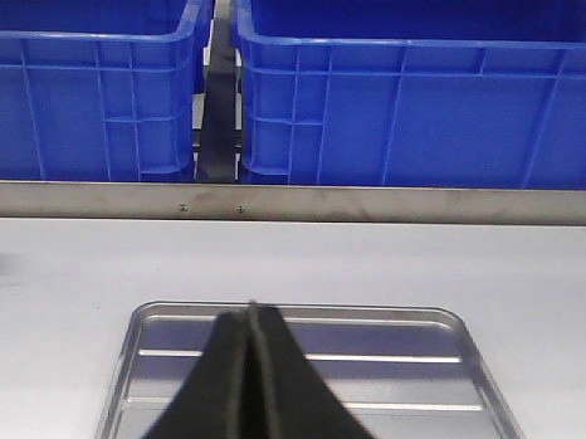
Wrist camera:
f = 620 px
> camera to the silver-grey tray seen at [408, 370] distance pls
406 mm.
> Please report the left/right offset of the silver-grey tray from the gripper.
Right 106 mm.
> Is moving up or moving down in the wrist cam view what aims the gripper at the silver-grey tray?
Down.
